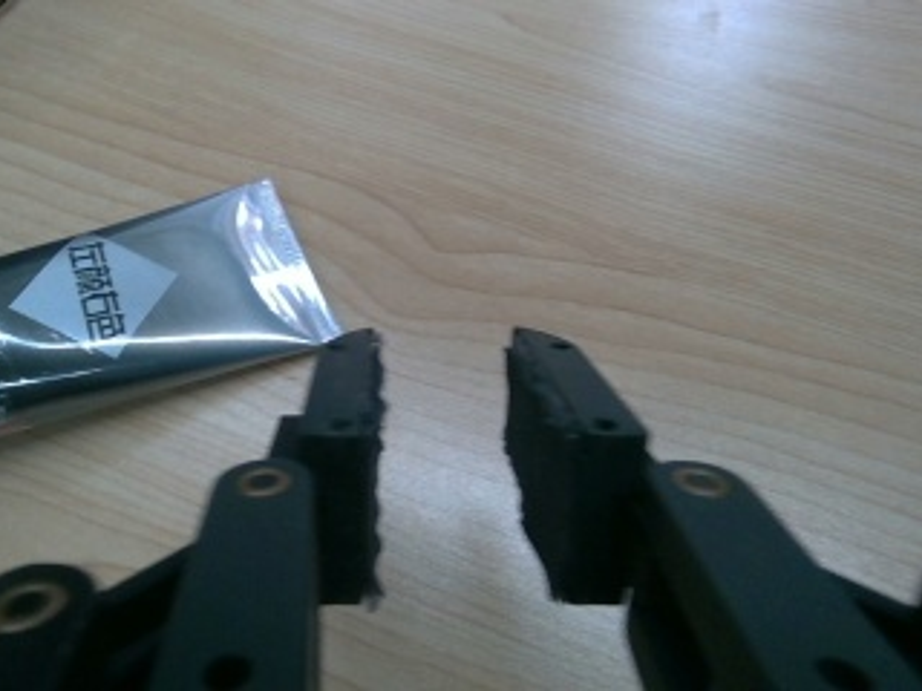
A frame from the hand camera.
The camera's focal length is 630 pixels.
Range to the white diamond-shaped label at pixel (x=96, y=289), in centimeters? Around 15.8 centimeters
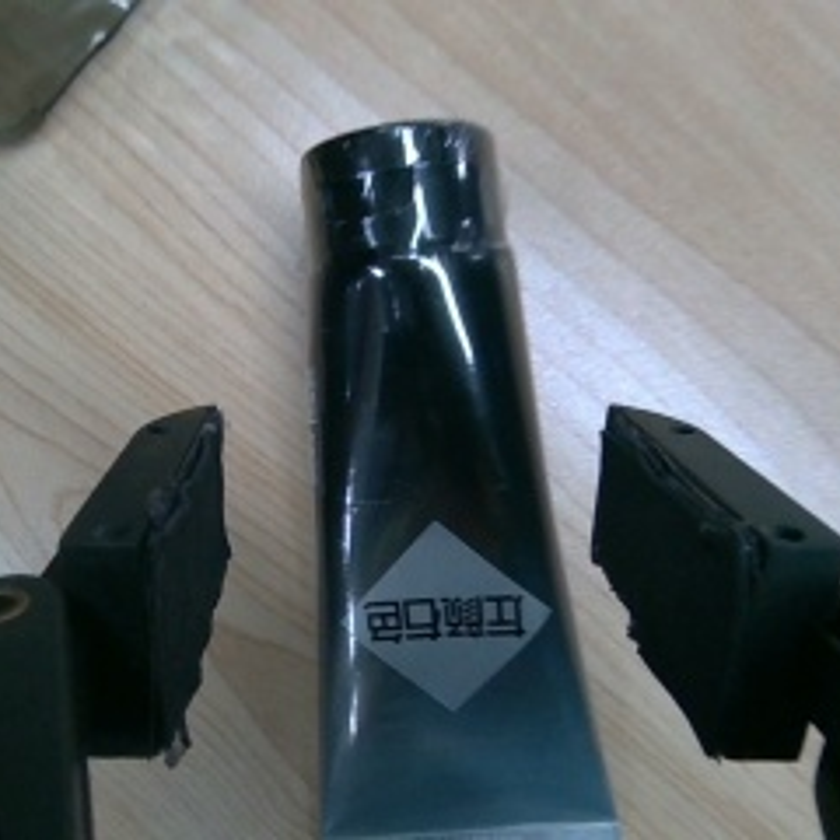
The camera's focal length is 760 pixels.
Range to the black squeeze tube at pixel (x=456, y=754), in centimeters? Around 12.1 centimeters
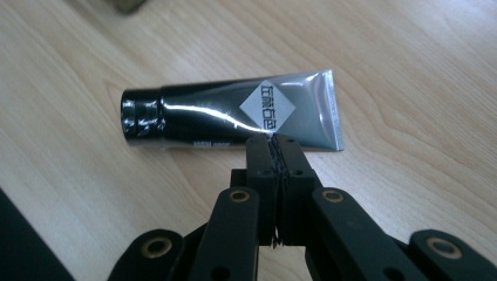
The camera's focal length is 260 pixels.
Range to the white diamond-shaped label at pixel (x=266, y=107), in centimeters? Around 16.7 centimeters
